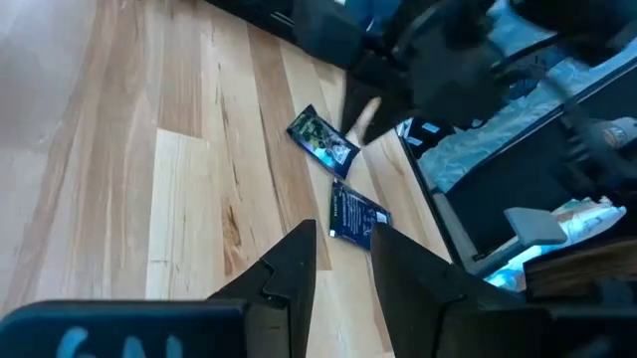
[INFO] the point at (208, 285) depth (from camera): 19 cm
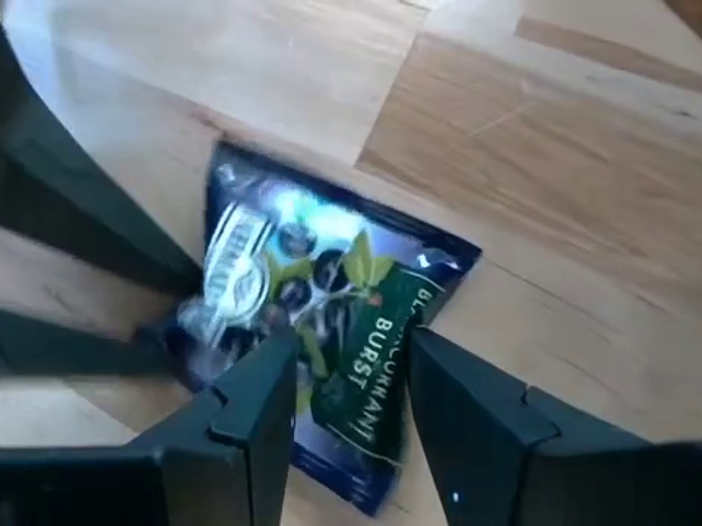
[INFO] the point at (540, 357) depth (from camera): 11 cm
